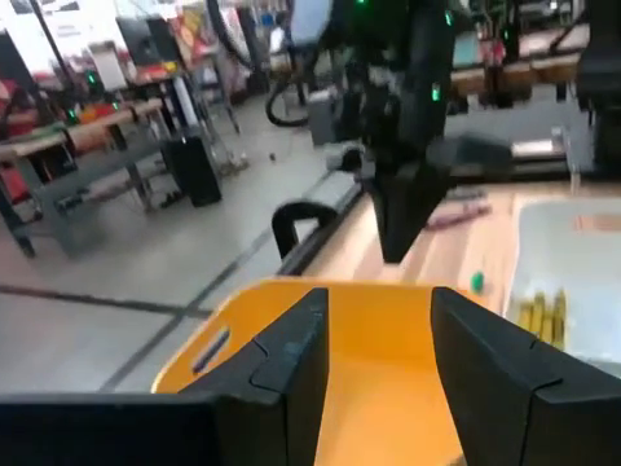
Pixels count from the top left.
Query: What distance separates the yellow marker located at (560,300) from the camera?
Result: The range from the camera to the yellow marker located at (560,300) is 36.5 centimetres.
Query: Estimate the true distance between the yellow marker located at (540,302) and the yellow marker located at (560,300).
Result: The yellow marker located at (540,302) and the yellow marker located at (560,300) sit about 1.7 centimetres from each other.
